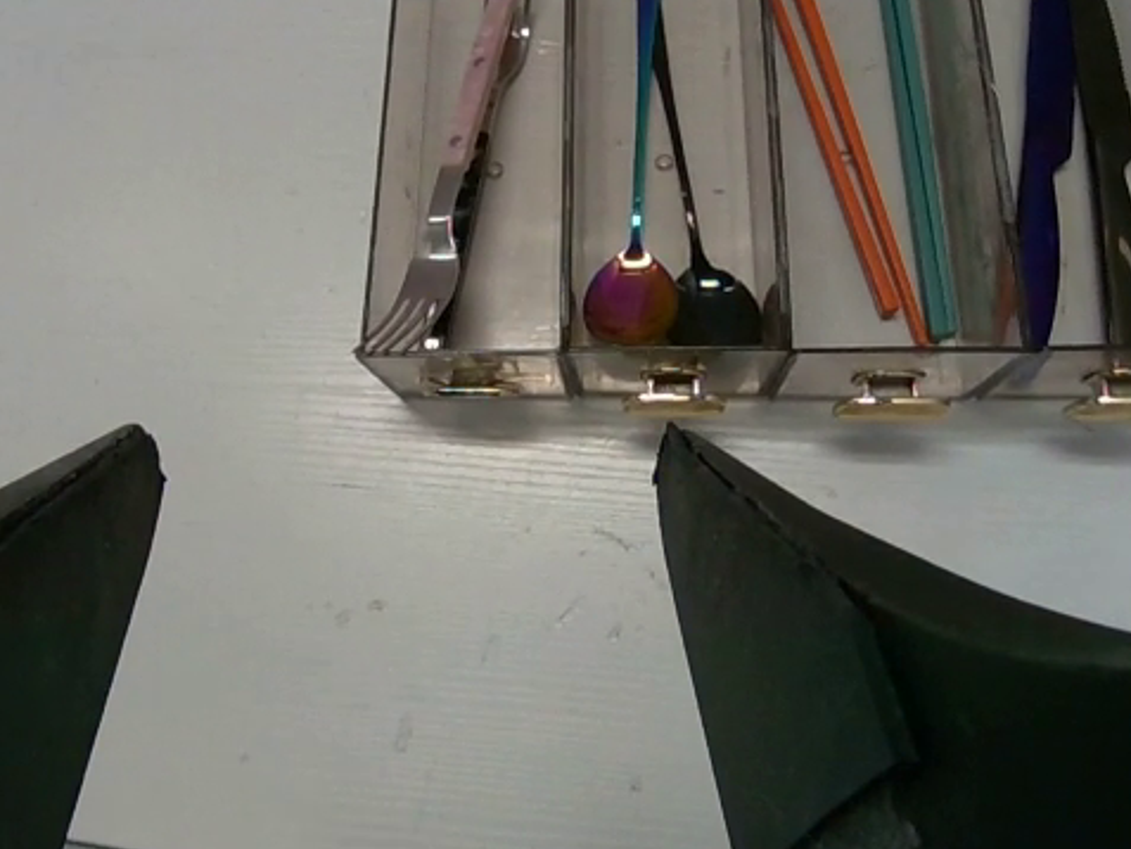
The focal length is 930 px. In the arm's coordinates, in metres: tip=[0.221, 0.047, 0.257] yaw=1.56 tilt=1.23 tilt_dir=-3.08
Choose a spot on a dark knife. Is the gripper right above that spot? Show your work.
Dark knife: pixel (1096, 50)
Where the gripper would land: (554, 582)
Offset right in the image ≈ 0.245 m
Offset up in the image ≈ 0.222 m
Image right, in the arm's axes = (cos(yaw), sin(yaw)) = (cos(1.56), sin(1.56)) = (0.011, 1.000)
Image up, in the arm's axes = (-sin(yaw), cos(yaw)) = (-1.000, 0.011)
Move = offset right × image right + offset up × image up = 0.245 × (0.011, 1.000) + 0.222 × (-1.000, 0.011) = (-0.219, 0.247) m
New position = tip + move = (0.221, 0.047) + (-0.219, 0.247) = (0.002, 0.294) m
Distance to move = √((-0.219)² + 0.247²) = 0.330 m
Lined up (within 0.02 m)? 0.330 ≥ 0.02, so no
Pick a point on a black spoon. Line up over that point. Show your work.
Black spoon: pixel (717, 307)
Where the gripper would land: (554, 582)
Offset right in the image ≈ 0.073 m
Offset up in the image ≈ 0.108 m
Image right, in the arm's axes = (cos(yaw), sin(yaw)) = (cos(1.56), sin(1.56)) = (0.011, 1.000)
Image up, in the arm's axes = (-sin(yaw), cos(yaw)) = (-1.000, 0.011)
Move = offset right × image right + offset up × image up = 0.073 × (0.011, 1.000) + 0.108 × (-1.000, 0.011) = (-0.107, 0.074) m
New position = tip + move = (0.221, 0.047) + (-0.107, 0.074) = (0.114, 0.121) m
Distance to move = √((-0.107)² + 0.074²) = 0.130 m
Lined up before the move (within 0.02 m)? 0.130 ≥ 0.02, so no
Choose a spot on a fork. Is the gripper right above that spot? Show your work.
Fork: pixel (501, 46)
Where the gripper would land: (554, 582)
Offset right in the image ≈ -0.014 m
Offset up in the image ≈ 0.242 m
Image right, in the arm's axes = (cos(yaw), sin(yaw)) = (cos(1.56), sin(1.56)) = (0.011, 1.000)
Image up, in the arm's axes = (-sin(yaw), cos(yaw)) = (-1.000, 0.011)
Move = offset right × image right + offset up × image up = -0.014 × (0.011, 1.000) + 0.242 × (-1.000, 0.011) = (-0.242, -0.011) m
New position = tip + move = (0.221, 0.047) + (-0.242, -0.011) = (-0.021, 0.036) m
Distance to move = √((-0.242)² + (-0.011)²) = 0.242 m
Lined up (within 0.02 m)? 0.242 ≥ 0.02, so no
